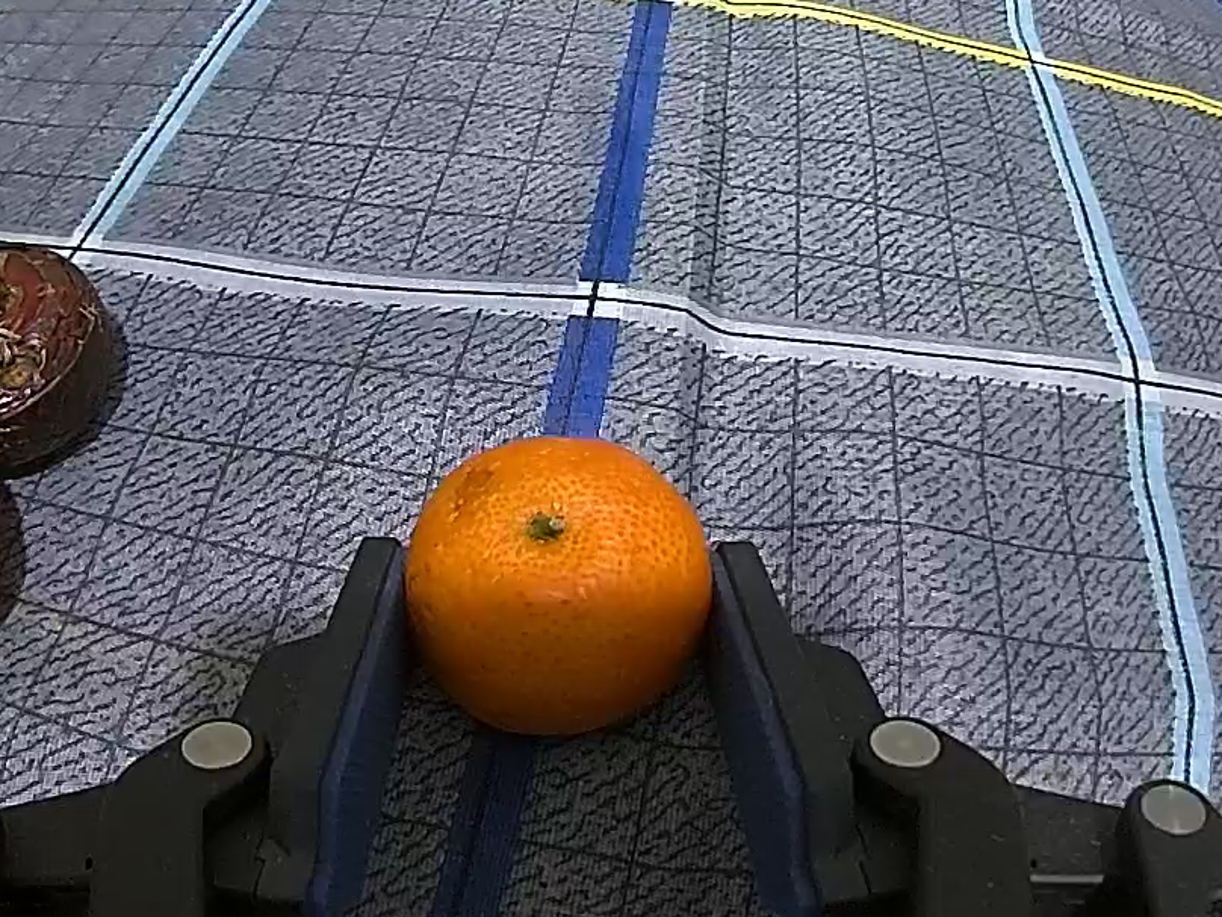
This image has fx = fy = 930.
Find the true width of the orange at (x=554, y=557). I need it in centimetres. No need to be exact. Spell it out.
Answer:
Four centimetres.
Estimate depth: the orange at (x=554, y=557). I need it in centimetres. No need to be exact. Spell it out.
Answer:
Ten centimetres.
